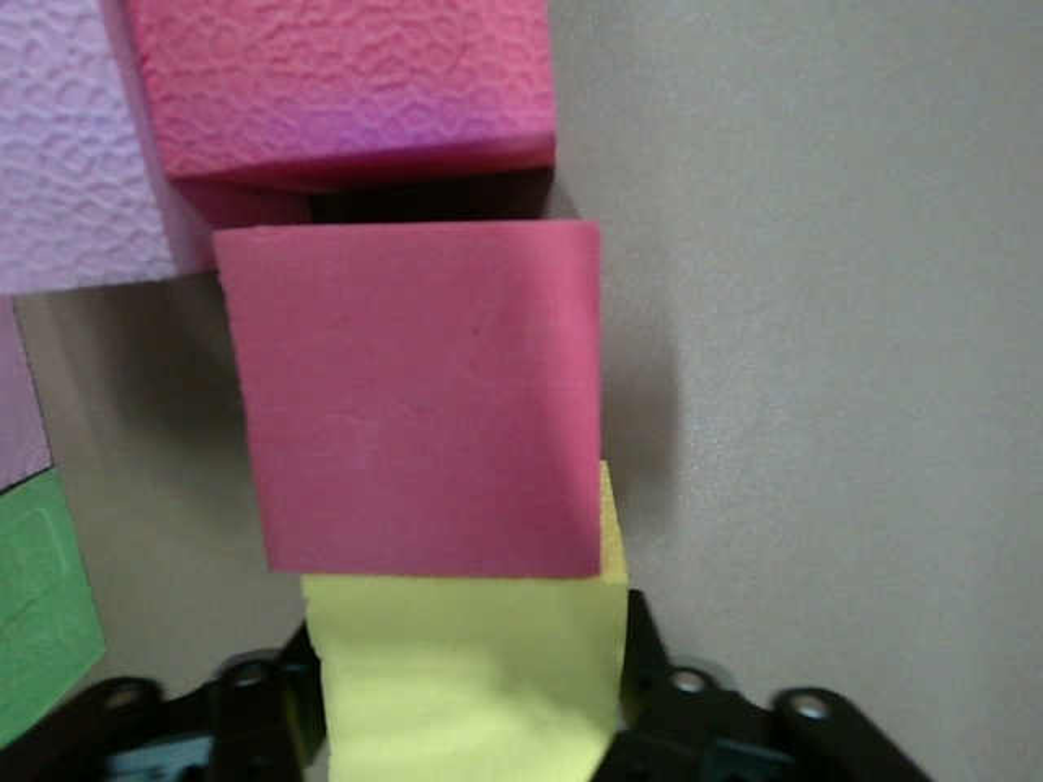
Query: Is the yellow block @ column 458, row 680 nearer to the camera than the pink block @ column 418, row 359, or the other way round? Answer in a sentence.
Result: Between the pink block @ column 418, row 359 and the yellow block @ column 458, row 680, the one closer to the camera is the pink block.
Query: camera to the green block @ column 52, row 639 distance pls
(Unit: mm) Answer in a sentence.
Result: From where the picture was taken, the green block @ column 52, row 639 is about 172 millimeters away.
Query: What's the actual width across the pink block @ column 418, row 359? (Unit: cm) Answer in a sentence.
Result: To grasp the pink block @ column 418, row 359, the gripper must open about 5.6 centimeters.
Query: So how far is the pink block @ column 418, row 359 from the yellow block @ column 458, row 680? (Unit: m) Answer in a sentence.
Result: The real-world distance between the pink block @ column 418, row 359 and the yellow block @ column 458, row 680 is approximately 0.064 meters.
